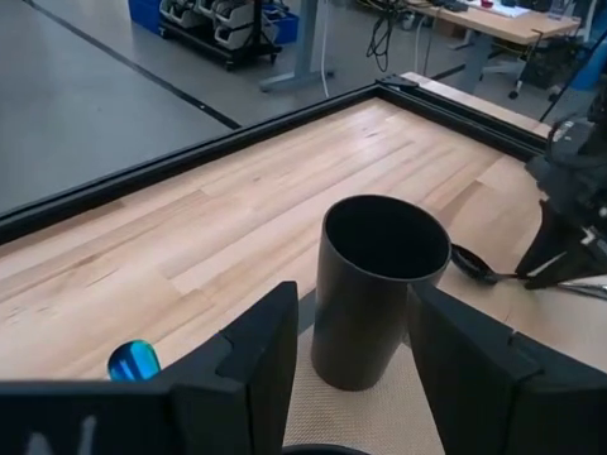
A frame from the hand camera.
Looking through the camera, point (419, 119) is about 70.6 cm away.
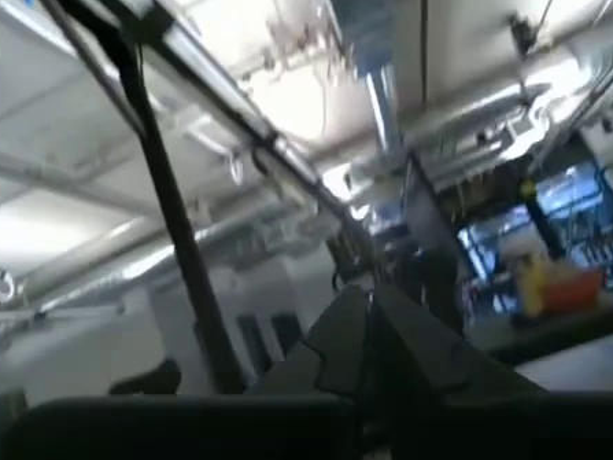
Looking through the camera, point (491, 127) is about 475.9 cm away.
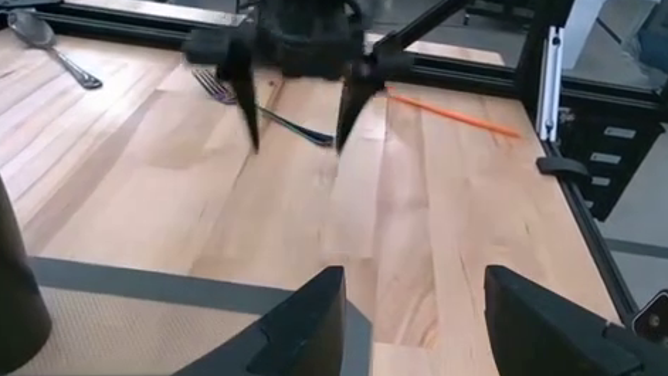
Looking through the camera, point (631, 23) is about 346.3 cm away.
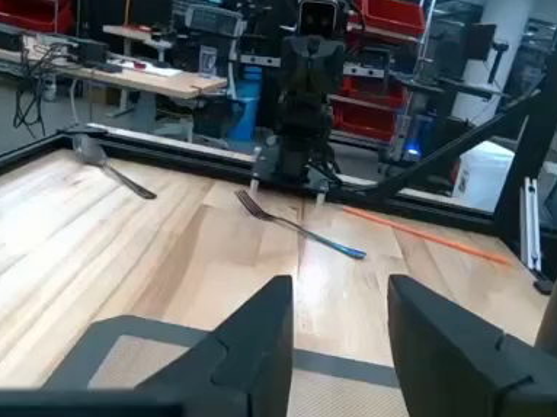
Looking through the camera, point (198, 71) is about 301.1 cm away.
